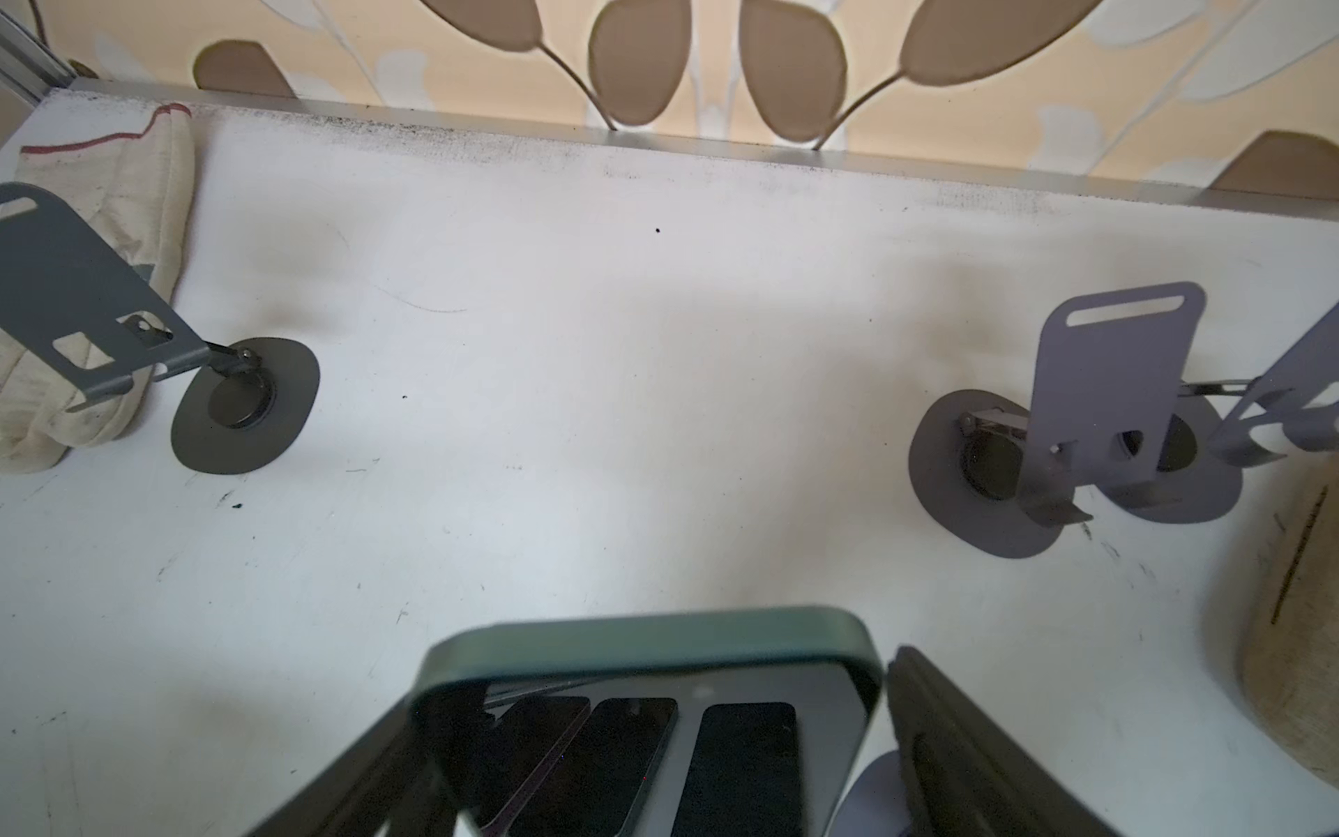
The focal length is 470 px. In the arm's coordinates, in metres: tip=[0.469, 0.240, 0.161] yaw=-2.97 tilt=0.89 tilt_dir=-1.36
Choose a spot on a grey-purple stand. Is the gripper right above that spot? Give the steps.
Grey-purple stand: at (997, 460)
Where the gripper would land: (683, 678)
Gap right in the picture ≈ 0.162 m
Gap up in the picture ≈ 0.090 m
Picture right, in the arm's axes = (cos(yaw), sin(yaw)) = (cos(-2.97), sin(-2.97)) = (-0.985, -0.171)
Picture up, in the arm's axes = (-sin(yaw), cos(yaw)) = (0.171, -0.985)
Move = gap right × picture right + gap up × picture up = 0.162 × (-0.985, -0.171) + 0.090 × (0.171, -0.985) = (-0.144, -0.116) m
Target = tip + move = (0.469, 0.240) + (-0.144, -0.116) = (0.325, 0.124) m
Distance to move = √((-0.144)² + (-0.116)²) = 0.185 m
Lined up (within 0.02 m)? 0.185 ≥ 0.02, so no
